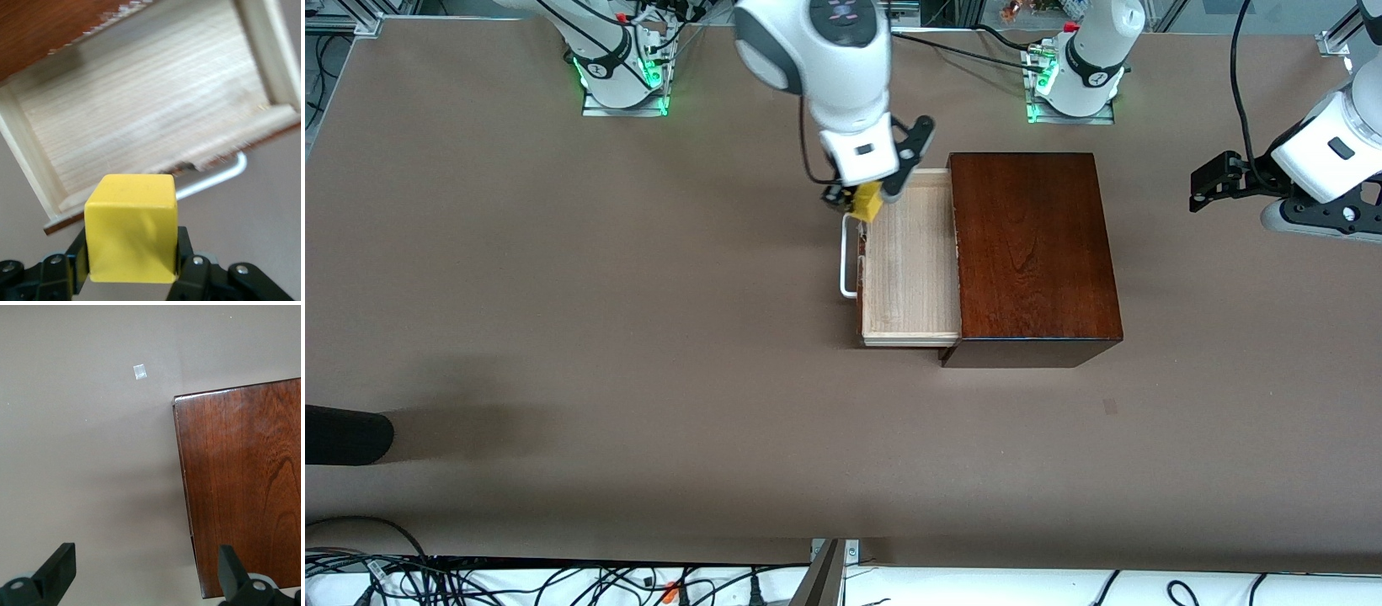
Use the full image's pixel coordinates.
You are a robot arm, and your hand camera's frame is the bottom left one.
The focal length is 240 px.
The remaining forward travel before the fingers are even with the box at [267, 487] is twenty-one centimetres.
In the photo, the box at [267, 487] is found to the right of the gripper.
